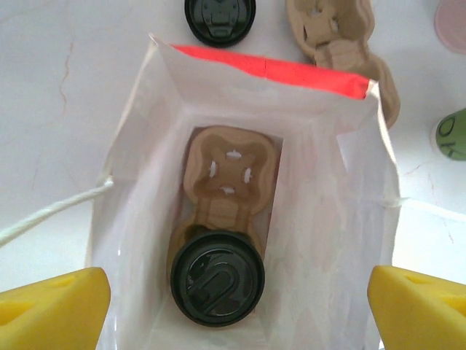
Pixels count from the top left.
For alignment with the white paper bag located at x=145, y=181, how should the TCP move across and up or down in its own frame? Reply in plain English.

You'd move 6.4 centimeters to the left and 2.1 centimeters down.

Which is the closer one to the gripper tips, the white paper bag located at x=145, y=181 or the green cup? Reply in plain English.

closer: the white paper bag

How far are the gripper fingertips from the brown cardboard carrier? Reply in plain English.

About 29.7 centimeters.

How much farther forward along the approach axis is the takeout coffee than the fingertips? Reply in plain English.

About 12.1 centimeters, forward only.

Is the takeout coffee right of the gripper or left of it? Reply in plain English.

Left, no doubt.

